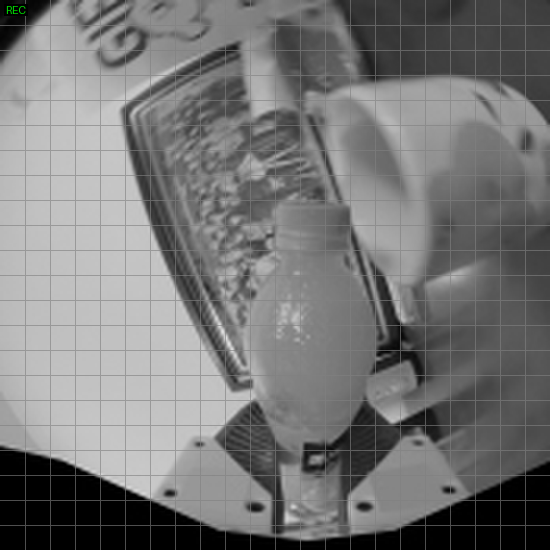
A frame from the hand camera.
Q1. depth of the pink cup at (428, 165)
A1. about 2.6 inches

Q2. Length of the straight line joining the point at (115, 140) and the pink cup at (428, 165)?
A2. about 24.7 inches

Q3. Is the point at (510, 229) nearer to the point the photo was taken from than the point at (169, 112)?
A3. yes

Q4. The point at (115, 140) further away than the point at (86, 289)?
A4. no

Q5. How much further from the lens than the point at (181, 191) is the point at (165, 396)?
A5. about 6.7 inches

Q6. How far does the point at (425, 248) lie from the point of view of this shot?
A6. about 3.1 inches

